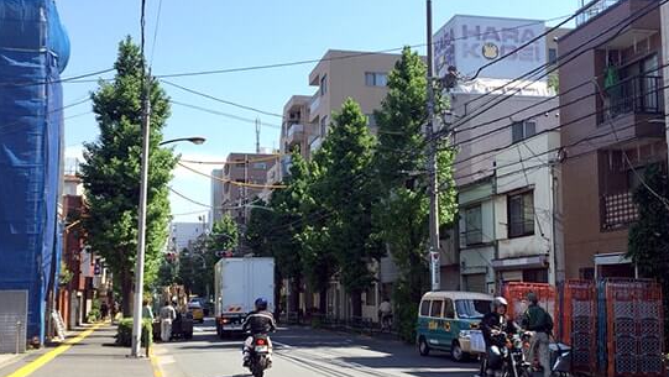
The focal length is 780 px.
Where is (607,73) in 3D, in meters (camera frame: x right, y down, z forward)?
(8.84, -3.72, 25.50)

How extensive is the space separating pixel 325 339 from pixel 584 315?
17600 mm

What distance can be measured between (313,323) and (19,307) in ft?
82.6

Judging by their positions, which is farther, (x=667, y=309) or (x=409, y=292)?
(x=409, y=292)

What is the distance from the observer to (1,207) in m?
26.1

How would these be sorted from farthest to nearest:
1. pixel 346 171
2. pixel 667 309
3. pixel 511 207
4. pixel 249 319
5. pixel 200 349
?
pixel 346 171 → pixel 511 207 → pixel 200 349 → pixel 667 309 → pixel 249 319

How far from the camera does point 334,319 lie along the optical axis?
1816 inches

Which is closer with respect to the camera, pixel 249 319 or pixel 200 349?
pixel 249 319

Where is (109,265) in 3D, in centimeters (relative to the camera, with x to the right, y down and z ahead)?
(-956, 326, 3304)

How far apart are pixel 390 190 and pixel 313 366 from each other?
14.2 meters

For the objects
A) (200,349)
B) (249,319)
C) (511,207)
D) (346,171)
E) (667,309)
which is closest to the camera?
(249,319)

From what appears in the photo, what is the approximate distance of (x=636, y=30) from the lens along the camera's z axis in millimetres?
24399

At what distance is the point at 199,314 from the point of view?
56886 mm

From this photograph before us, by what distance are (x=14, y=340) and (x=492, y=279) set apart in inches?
741

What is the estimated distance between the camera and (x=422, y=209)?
31214mm

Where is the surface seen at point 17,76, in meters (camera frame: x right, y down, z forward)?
(-10.83, -3.85, 26.76)

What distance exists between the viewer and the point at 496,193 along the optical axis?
105 feet

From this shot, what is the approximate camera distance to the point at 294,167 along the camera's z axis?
52503 millimetres

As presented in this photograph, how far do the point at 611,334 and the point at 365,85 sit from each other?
48.2 meters

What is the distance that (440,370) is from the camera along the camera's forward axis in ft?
61.5

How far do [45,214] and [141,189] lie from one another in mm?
5801

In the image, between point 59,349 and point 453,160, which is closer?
point 59,349

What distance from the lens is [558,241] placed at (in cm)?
2795
